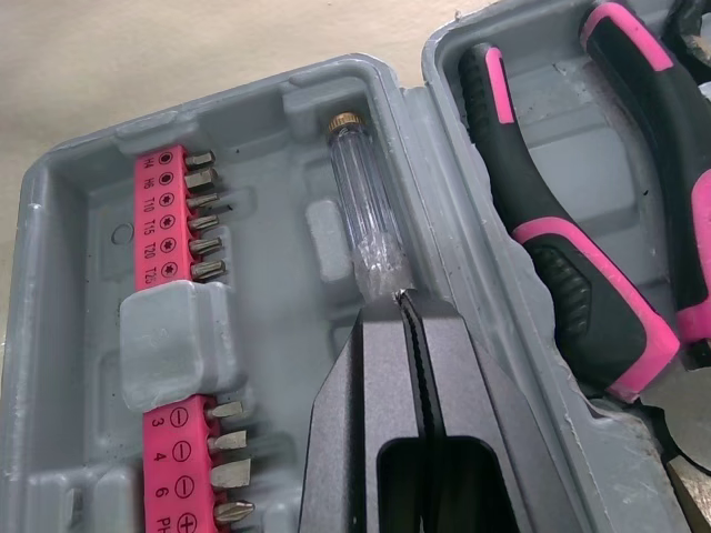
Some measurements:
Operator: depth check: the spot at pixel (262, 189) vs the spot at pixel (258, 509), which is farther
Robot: the spot at pixel (262, 189)
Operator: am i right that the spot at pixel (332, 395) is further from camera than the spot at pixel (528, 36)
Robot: nope
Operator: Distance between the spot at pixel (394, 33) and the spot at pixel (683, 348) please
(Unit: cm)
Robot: approximately 13.2 centimeters
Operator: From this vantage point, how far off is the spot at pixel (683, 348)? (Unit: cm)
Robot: approximately 9.2 centimeters
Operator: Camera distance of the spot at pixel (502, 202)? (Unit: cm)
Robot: approximately 11.0 centimeters
